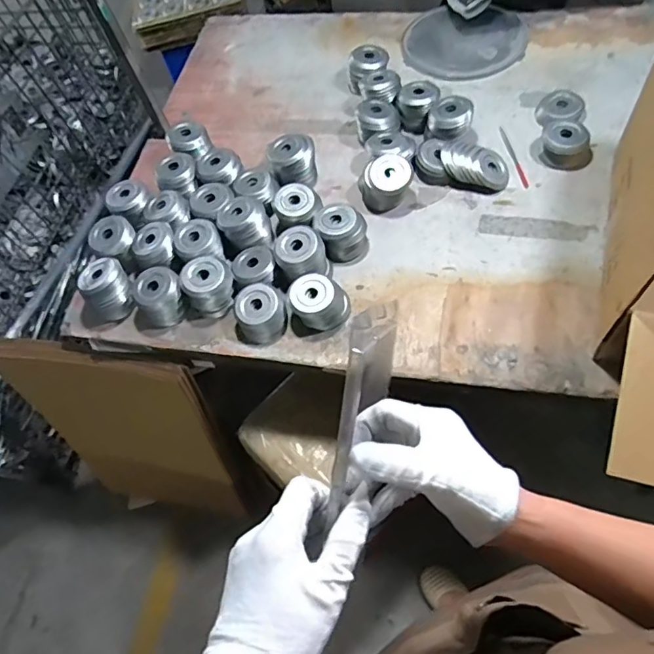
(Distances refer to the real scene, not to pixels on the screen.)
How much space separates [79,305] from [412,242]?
689 mm

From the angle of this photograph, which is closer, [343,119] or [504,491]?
[504,491]

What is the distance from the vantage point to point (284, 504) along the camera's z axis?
12.97 inches

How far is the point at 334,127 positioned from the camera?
126.5cm

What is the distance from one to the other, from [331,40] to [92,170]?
2.777 feet

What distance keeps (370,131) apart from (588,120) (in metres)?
0.500

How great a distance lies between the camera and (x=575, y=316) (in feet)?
3.016

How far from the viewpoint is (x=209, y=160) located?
1.110 meters

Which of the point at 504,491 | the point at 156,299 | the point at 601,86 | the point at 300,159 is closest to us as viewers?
the point at 504,491

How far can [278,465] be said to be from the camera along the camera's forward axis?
1030 millimetres

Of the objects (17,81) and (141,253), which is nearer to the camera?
(141,253)

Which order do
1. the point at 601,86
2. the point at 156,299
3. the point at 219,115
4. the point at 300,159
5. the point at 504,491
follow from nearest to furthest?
1. the point at 504,491
2. the point at 156,299
3. the point at 300,159
4. the point at 601,86
5. the point at 219,115

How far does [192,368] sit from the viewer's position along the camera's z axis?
101.2 centimetres

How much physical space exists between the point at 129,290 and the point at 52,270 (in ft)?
1.931

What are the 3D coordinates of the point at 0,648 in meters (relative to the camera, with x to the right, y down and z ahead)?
(-0.932, 0.917, 1.467)

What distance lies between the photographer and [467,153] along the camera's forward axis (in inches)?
42.89

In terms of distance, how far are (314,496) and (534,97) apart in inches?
47.77

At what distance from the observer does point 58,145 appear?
1513 mm

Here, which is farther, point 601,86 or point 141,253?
point 601,86

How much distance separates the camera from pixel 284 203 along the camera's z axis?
101.5 centimetres

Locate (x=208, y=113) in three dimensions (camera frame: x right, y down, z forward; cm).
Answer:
(-31.6, -56.9, 136.7)

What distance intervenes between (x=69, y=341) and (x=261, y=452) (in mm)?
441

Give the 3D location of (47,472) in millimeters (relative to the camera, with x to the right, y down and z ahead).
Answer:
(-837, 436, 1540)
